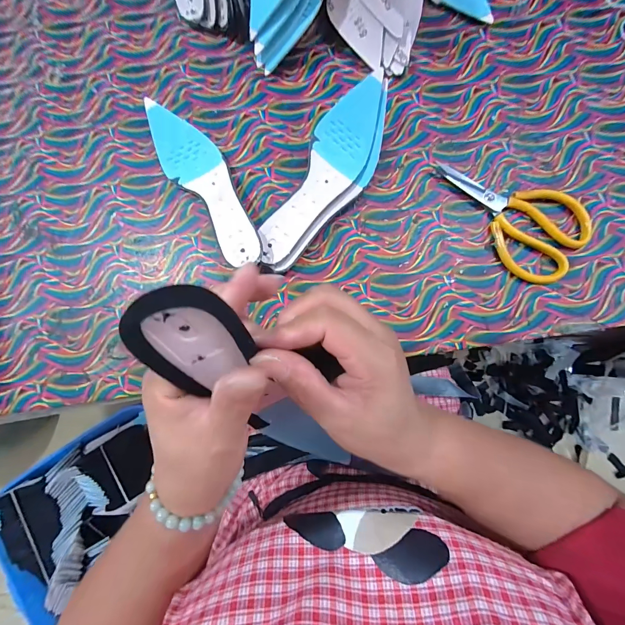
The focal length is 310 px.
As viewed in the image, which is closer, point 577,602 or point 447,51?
point 577,602

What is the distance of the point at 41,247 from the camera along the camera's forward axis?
39.6 centimetres

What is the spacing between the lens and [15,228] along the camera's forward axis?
0.400m

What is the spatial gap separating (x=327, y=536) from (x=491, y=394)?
94.7cm

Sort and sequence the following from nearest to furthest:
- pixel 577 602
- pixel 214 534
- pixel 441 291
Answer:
pixel 577 602, pixel 214 534, pixel 441 291

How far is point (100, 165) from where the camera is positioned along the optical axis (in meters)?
0.408

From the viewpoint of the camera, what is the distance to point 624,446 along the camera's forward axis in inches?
37.89

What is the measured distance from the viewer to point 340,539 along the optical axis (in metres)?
0.219

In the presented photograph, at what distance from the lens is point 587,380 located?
975 millimetres

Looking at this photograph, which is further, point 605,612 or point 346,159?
point 346,159

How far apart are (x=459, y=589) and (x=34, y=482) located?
3.699ft

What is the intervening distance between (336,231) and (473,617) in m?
0.347

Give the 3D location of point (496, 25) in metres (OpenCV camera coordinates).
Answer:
(0.243, -0.380, 0.411)

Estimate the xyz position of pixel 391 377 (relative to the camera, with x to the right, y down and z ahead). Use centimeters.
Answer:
(4.3, 3.5, 16.8)

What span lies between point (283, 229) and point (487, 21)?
390 mm

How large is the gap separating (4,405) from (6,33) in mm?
512

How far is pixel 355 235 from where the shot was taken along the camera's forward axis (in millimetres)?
383

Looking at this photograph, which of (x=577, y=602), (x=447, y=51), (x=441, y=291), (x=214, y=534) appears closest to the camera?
(x=577, y=602)

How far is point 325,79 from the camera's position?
41.1cm

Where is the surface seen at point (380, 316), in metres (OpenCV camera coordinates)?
(0.081, 0.005, 0.370)

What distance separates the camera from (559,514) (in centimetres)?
23.0

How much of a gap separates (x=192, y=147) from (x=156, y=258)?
14.8cm

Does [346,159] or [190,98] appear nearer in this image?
[346,159]
